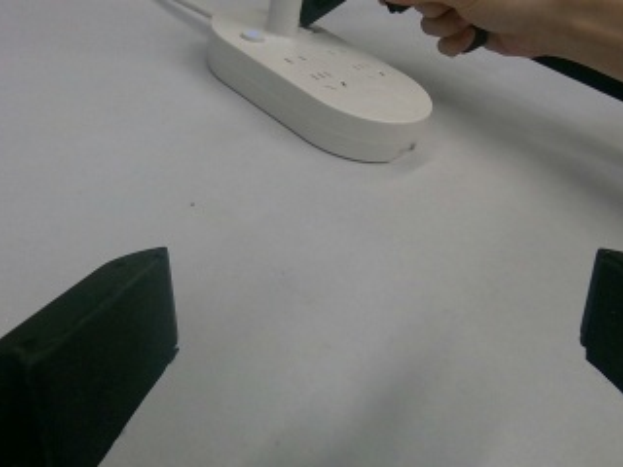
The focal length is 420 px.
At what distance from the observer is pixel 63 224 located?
18.5 cm

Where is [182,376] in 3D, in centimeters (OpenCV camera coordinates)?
(-4.4, 4.9, 14.7)

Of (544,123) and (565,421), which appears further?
(544,123)

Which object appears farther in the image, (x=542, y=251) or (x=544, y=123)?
(x=544, y=123)

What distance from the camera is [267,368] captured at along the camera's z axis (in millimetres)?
155

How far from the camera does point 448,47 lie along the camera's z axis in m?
0.342

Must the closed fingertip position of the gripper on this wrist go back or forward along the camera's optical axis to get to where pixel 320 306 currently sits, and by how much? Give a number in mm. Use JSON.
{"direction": "forward", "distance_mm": 68}

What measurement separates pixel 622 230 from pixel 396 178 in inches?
6.48

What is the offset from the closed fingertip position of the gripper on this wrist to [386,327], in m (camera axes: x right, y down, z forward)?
(0.015, 0.034, 0.066)

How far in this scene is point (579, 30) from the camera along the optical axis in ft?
0.924

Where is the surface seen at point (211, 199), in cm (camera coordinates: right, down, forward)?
(-5.0, -1.7, 21.4)

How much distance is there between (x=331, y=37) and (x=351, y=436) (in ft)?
0.958

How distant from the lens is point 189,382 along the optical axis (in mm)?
146

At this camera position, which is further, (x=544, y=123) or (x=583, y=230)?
(x=544, y=123)

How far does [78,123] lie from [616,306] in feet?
0.843

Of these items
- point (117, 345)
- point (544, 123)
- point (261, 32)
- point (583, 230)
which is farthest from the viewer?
point (544, 123)

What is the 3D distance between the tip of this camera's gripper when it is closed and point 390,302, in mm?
83

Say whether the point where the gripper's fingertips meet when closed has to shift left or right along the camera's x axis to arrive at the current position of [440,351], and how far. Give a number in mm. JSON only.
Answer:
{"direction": "right", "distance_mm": 37}

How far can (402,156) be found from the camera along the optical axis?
282 mm

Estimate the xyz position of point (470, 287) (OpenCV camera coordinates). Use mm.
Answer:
(80, 27, 206)

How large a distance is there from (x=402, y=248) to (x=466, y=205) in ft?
0.227

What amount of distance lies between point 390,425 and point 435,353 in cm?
3.9

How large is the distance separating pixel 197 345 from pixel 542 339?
0.504 feet

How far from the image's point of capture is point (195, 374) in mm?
148

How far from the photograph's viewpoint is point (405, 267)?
0.207 metres

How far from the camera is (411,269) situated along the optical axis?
0.679 ft

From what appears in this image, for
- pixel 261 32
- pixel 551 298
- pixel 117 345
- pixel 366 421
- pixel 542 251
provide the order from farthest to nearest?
1. pixel 261 32
2. pixel 542 251
3. pixel 551 298
4. pixel 366 421
5. pixel 117 345
